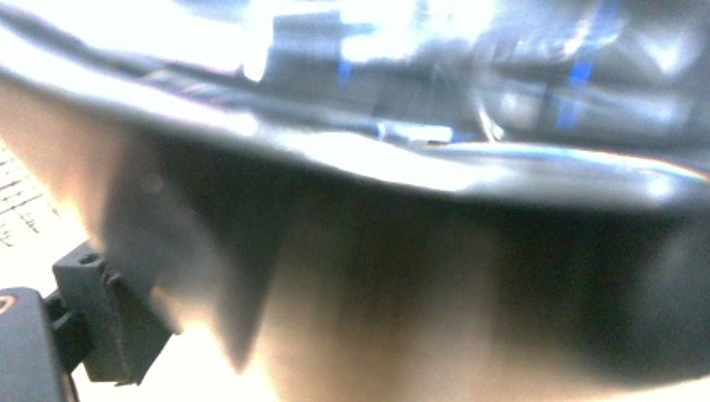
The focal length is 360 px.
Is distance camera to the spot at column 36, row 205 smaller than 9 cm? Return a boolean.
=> false
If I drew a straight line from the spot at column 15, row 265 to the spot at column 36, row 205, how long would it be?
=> 4.6 cm
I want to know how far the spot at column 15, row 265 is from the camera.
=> 20.1 cm
